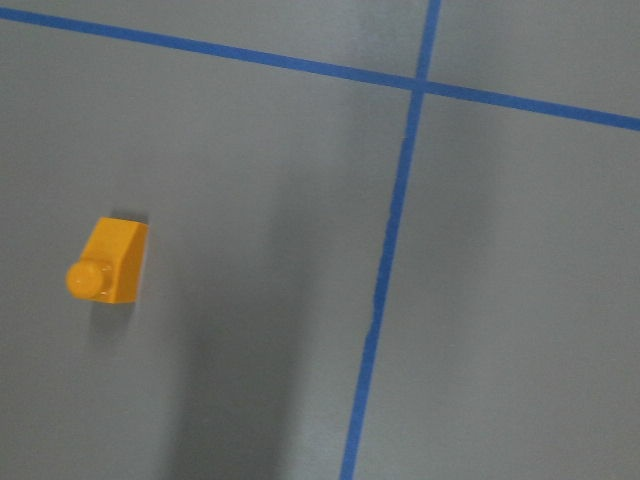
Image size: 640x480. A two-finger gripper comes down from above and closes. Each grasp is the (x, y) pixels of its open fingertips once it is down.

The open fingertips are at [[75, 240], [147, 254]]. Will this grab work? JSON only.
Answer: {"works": true}

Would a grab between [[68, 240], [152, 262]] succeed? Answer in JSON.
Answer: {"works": true}

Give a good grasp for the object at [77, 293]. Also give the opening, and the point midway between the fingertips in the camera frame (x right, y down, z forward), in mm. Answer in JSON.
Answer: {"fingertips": [[75, 253], [142, 263]], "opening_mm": 53, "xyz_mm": [-161, 15, 349]}

